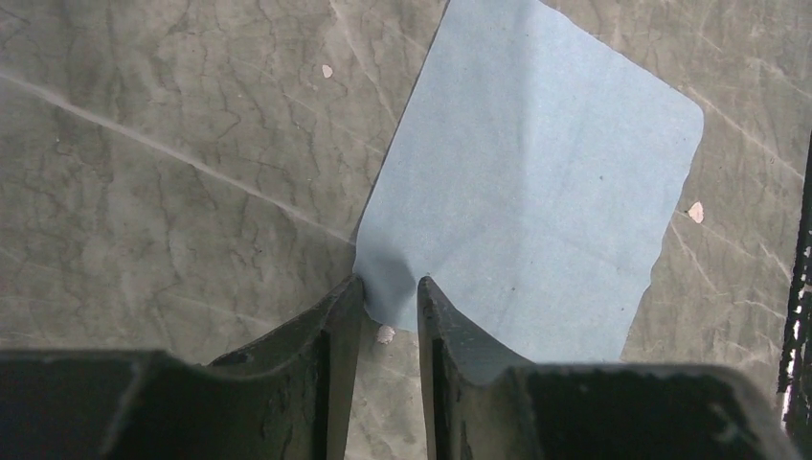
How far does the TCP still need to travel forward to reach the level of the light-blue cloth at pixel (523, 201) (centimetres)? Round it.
4 centimetres
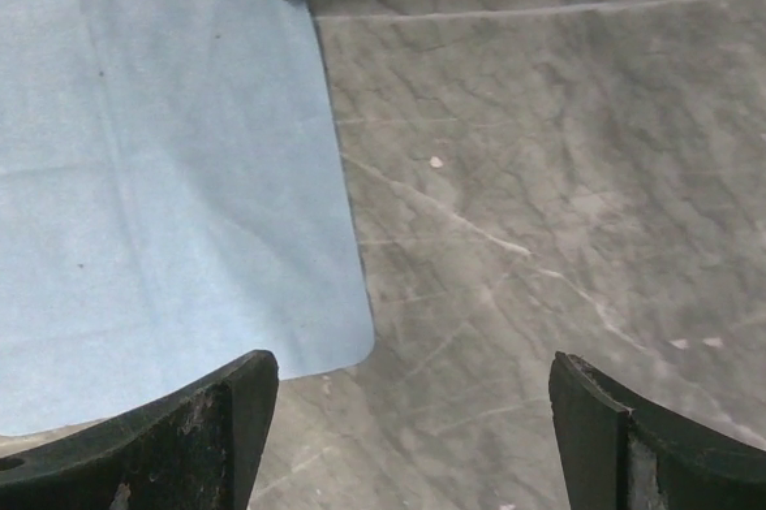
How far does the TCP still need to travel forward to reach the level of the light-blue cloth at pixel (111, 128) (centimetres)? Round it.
8 centimetres
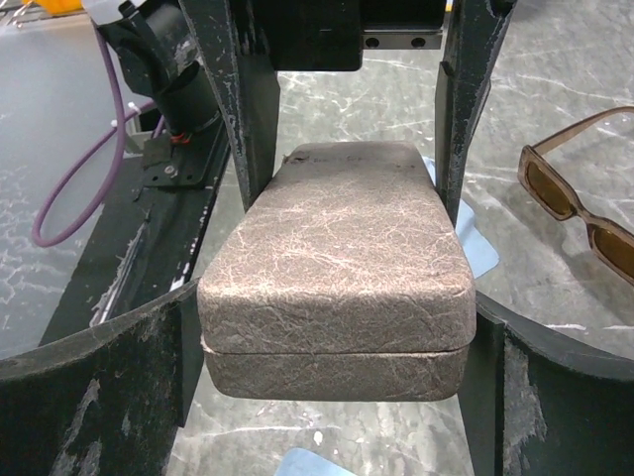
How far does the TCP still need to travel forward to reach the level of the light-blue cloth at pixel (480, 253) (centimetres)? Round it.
13 centimetres
